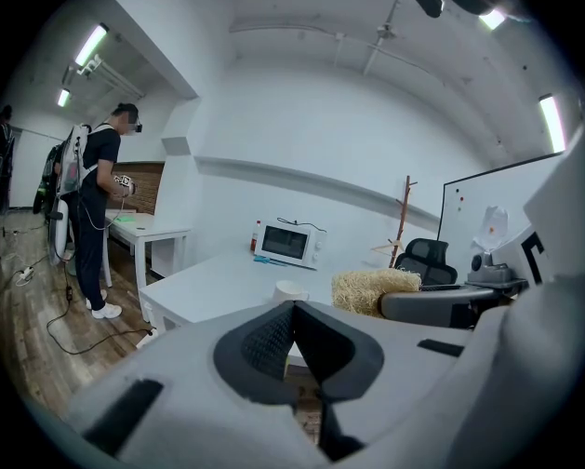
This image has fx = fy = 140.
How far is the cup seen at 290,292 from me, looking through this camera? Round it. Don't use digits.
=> Thirty-seven centimetres
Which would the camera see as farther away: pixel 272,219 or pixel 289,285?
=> Pixel 272,219
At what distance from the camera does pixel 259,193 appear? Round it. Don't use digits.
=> One hundred thirty-two centimetres
